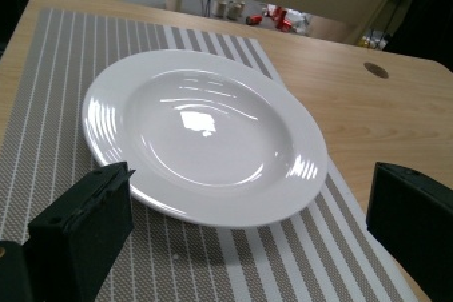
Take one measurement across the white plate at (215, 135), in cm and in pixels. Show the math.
Actual size ≈ 19.9 cm
Edge pixels: (86, 95), (322, 183)
Apparent size = √((322 − 86)² + (183 − 95)²) = 252 px
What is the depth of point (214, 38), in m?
0.43
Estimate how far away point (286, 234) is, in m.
0.24
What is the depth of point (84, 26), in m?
0.35
